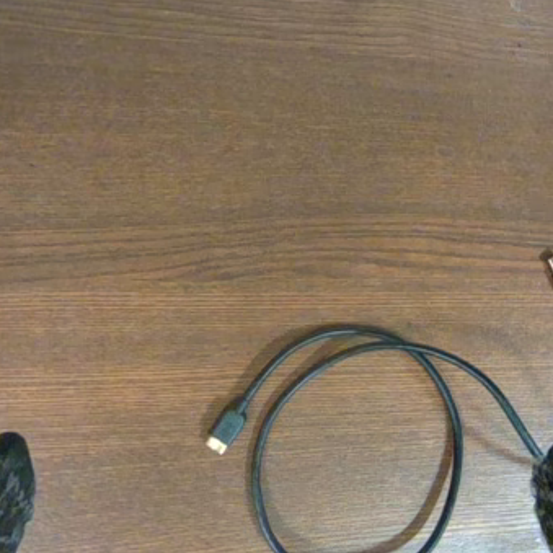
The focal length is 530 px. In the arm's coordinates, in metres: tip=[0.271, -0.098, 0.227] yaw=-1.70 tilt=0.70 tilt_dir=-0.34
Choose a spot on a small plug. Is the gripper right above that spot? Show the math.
Small plug: at (227, 426)
Spot straight below the gripper: (226, 420)
Gap right in the picture ≈ 0.001 m
Gap up in the picture ≈ -0.003 m
Picture right, in the arm's axes = (cos(yaw), sin(yaw)) = (cos(-1.70), sin(-1.70)) = (-0.129, -0.992)
Picture up, in the arm's axes = (-sin(yaw), cos(yaw)) = (0.992, -0.129)
Move = gap right × picture right + gap up × picture up = 0.001 × (-0.129, -0.992) + (-0.003) × (0.992, -0.129) = (-0.003, -0.001) m
New position = tip + move = (0.271, -0.098) + (-0.003, -0.001) = (0.268, -0.099) m
Length of the move = √((-0.003)² + (-0.001)²) = 0.003 m
Lined up (within 0.02 m)? 0.003 < 0.02, so yes
